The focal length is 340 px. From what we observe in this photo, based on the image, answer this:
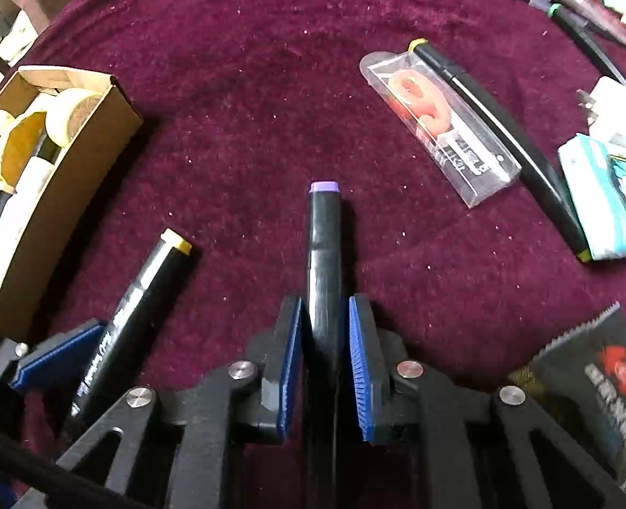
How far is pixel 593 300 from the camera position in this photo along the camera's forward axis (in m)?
0.113

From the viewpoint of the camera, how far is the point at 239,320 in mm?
137

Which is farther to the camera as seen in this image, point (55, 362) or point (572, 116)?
point (572, 116)

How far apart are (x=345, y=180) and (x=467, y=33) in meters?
0.141

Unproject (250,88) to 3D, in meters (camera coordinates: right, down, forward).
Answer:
(-0.037, -0.095, 0.174)

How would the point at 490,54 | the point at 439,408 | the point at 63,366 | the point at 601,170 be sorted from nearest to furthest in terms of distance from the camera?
the point at 439,408 < the point at 601,170 < the point at 63,366 < the point at 490,54

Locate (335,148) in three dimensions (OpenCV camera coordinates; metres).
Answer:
(0.011, -0.051, 0.154)

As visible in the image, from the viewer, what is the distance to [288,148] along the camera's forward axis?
0.518 feet

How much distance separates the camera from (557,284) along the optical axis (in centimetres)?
11.9

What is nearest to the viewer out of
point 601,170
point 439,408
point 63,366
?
point 439,408

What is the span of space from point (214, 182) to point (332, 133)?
0.063 m

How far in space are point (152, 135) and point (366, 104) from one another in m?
0.126

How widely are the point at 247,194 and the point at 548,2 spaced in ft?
0.934

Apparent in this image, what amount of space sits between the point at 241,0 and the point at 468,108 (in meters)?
0.203

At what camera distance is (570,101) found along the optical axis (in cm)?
14.2

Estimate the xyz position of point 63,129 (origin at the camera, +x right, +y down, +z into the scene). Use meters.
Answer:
(-0.147, -0.068, 0.145)

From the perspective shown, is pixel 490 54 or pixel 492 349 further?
pixel 490 54

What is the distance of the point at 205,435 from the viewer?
2.43 inches

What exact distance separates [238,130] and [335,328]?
0.115 metres

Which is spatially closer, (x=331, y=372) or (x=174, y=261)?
(x=331, y=372)

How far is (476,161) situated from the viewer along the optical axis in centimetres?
13.4

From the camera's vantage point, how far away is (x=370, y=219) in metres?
0.141

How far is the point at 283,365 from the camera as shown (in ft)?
0.285
